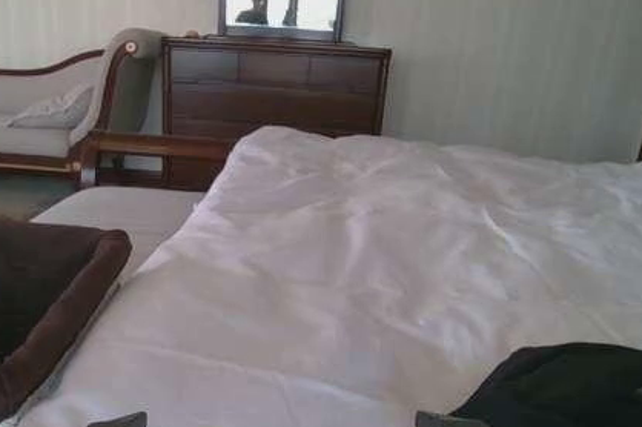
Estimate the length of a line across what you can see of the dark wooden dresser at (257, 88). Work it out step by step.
True span ≈ 108.7 cm
Edges: (165, 88), (384, 88)
Span in the image = 384 - 165 = 219 px
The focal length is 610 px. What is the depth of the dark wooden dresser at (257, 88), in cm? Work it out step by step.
Depth = focal length · true span / span in the image = 610 · 108.7 / 219 = 302.8 cm
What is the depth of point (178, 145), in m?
1.723
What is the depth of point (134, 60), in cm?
283.9
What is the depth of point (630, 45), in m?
3.195
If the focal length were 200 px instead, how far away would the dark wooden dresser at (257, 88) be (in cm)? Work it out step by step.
Depth = focal length · true span / span in the image = 200 · 108.7 / 219 = 99.3 cm
